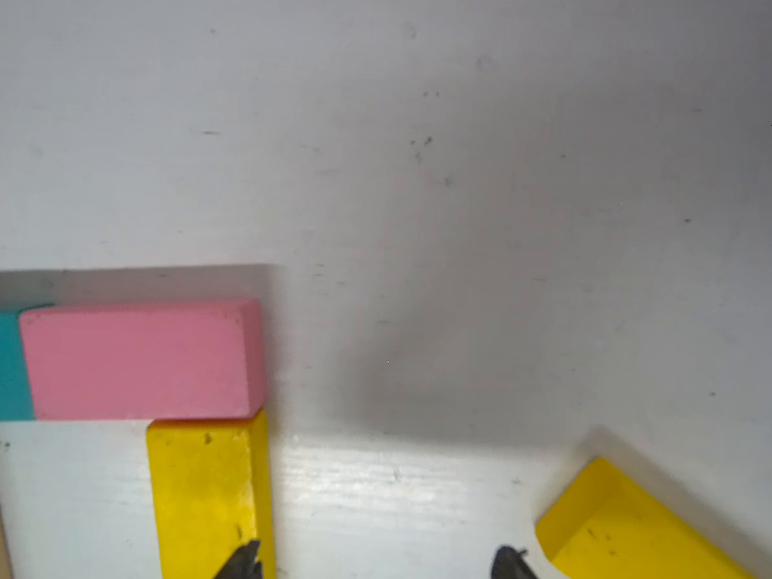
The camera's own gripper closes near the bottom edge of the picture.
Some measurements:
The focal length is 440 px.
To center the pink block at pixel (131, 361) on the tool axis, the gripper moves 2.4 in to the left and 1.2 in up.
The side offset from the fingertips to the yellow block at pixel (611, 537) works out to 2.6 in to the right.
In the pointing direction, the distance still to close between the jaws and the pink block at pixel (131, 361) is 1.3 in.
